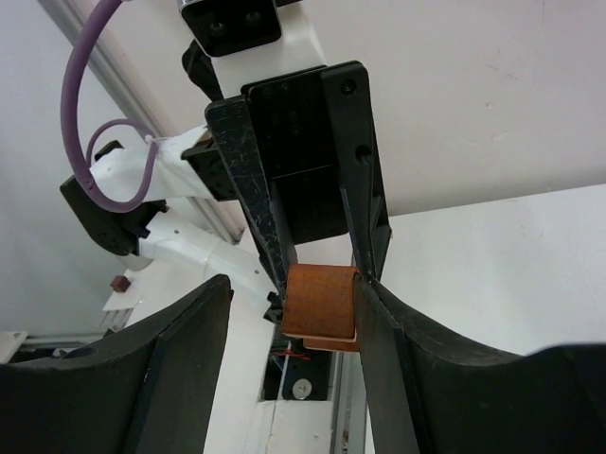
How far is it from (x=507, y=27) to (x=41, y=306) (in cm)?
162.6

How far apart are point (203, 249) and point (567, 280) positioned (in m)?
0.506

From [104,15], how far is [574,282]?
60.3 centimetres

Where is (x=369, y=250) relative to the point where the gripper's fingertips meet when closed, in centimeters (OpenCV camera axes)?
(3.6, -0.9, 3.0)

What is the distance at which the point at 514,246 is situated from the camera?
586 millimetres

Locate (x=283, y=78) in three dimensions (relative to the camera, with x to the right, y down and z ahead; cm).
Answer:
(-1.1, -7.6, 18.7)

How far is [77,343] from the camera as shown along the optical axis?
75.2 cm

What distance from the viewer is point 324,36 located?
1.788 ft

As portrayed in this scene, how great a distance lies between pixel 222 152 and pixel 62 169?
88.3 cm

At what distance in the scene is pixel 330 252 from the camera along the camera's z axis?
72.4 cm

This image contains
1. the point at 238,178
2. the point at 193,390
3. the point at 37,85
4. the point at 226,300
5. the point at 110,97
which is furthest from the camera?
the point at 37,85

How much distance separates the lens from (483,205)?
2.187ft

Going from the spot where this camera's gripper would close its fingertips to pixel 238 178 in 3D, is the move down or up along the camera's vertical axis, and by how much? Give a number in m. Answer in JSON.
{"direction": "up", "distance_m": 0.045}

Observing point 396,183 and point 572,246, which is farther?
point 396,183

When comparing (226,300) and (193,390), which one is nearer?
(193,390)

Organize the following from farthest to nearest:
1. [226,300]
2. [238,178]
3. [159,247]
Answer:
[159,247] → [238,178] → [226,300]

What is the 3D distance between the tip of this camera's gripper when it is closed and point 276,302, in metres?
0.354

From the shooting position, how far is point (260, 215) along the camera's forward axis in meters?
0.186

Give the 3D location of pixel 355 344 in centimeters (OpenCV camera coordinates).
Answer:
(2.1, 4.7, 15.2)

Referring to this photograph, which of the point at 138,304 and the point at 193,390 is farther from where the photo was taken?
the point at 138,304

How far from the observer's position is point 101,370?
2.28 inches

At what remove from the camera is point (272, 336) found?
643mm

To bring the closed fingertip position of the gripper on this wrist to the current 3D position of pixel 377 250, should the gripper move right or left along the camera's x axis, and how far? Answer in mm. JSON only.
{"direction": "right", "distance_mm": 47}

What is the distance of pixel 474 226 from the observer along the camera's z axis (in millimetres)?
642

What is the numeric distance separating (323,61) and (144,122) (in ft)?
1.857

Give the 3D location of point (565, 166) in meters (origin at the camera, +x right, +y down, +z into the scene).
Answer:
(0.441, -0.106, 0.626)

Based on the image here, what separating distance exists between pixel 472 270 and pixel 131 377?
597 millimetres
